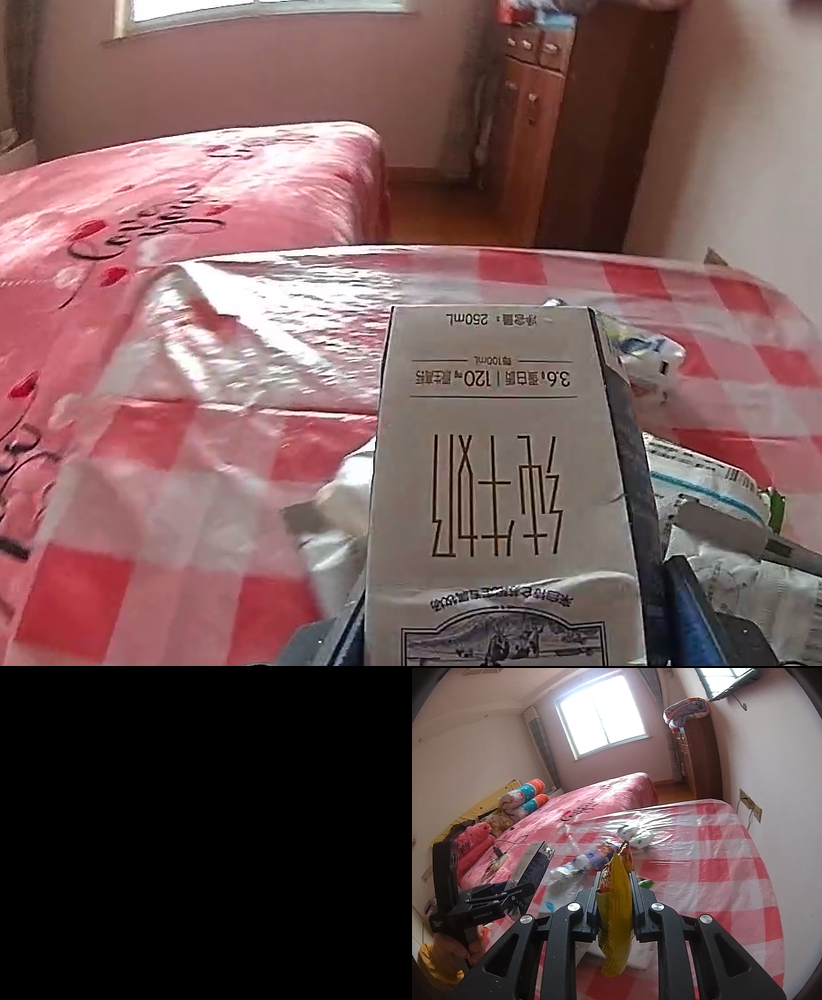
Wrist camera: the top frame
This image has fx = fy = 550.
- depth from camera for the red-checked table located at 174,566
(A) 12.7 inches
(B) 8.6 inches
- B
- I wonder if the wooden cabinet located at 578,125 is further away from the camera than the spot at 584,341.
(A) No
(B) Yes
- B
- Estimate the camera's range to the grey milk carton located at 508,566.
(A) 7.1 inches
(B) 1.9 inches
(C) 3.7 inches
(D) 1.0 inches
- C
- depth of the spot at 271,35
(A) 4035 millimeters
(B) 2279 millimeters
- B
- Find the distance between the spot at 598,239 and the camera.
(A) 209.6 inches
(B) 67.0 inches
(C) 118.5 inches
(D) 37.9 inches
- B
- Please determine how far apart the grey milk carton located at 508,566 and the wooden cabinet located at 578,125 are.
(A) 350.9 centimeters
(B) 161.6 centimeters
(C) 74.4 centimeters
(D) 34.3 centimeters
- B
